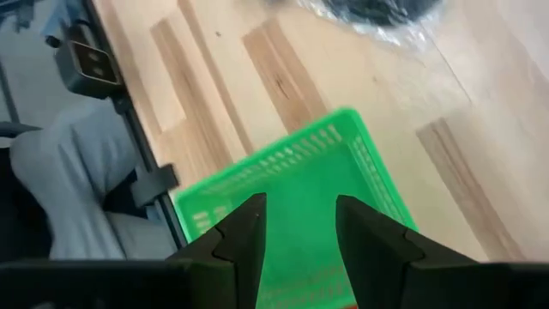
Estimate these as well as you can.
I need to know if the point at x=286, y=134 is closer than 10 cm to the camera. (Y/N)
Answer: N.
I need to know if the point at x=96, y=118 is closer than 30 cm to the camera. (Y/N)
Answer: N.
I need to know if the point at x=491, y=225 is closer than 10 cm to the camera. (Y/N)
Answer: N.
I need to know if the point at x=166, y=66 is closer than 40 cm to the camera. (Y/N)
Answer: Y.
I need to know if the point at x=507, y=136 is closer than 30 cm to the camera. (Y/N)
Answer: Y.
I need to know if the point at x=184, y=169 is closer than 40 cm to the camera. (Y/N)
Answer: Y.
